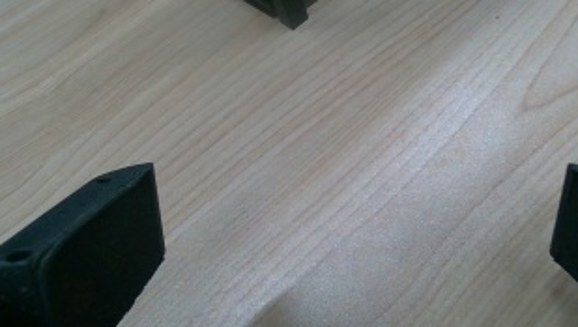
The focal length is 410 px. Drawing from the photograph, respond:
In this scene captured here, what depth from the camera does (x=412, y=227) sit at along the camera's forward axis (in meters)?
0.130

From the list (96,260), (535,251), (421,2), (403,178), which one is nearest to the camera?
(96,260)

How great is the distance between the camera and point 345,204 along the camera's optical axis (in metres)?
0.143

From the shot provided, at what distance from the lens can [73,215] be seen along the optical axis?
7.0 centimetres

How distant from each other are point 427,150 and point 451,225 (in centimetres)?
3.0

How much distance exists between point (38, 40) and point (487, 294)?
1.033ft

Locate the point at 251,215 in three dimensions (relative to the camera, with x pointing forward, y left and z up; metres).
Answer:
(0.152, 0.013, -0.019)

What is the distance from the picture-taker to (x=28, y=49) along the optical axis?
28.5 cm

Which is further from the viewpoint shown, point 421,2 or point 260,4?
point 260,4

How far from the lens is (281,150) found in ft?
0.544

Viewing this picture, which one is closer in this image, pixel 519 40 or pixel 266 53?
pixel 519 40

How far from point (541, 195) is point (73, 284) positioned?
12.7 centimetres

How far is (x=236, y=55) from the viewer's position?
0.694ft

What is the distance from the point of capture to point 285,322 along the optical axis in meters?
0.126

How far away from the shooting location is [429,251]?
124 millimetres

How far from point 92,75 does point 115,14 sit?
0.205ft

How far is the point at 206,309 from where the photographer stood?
0.136m

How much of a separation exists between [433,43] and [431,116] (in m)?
0.042

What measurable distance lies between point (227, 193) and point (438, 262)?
8.2cm

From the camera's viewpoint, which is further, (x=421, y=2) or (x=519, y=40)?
(x=421, y=2)

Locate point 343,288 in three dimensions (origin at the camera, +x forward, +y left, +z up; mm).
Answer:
(126, -17, -39)

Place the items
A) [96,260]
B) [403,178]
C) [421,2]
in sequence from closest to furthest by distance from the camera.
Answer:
[96,260], [403,178], [421,2]

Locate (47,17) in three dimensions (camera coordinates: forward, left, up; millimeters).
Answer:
(305, 176, 107)
